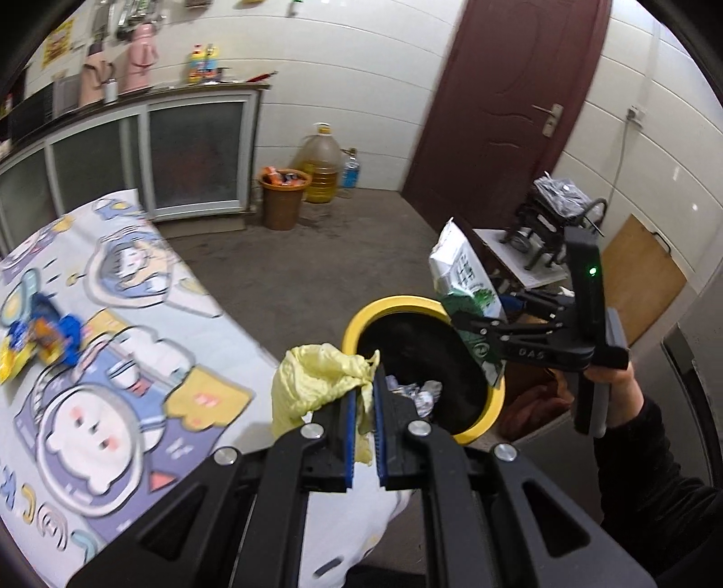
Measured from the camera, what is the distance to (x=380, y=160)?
183.9 cm

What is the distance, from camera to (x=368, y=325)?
44.4cm

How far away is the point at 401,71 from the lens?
4.357 ft

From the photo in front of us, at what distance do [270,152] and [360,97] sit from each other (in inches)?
27.17

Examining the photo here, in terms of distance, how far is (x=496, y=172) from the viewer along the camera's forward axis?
1.24 m

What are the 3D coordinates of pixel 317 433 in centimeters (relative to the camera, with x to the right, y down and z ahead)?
(-1.3, 3.7, 7.5)

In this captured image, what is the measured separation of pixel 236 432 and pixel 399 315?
1.124 ft

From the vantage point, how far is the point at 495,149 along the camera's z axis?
120.0cm

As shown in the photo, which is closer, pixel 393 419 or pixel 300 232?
pixel 393 419

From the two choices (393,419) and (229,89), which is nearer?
(393,419)

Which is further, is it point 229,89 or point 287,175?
point 287,175

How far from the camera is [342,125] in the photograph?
1.54m

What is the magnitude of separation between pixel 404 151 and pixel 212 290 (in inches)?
65.58

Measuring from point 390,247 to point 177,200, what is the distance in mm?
1145

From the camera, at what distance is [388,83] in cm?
138.3

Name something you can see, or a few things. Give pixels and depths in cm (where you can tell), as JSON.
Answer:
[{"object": "orange bucket", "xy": [284, 199], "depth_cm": 125.0}, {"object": "brown door", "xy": [505, 104], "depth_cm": 103.4}, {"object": "cabinet counter", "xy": [149, 97]}, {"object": "oil jug", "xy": [320, 163], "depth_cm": 150.6}]

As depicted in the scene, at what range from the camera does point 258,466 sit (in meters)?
0.07

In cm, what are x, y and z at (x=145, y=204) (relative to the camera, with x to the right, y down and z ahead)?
(-101.0, -48.6, 94.0)
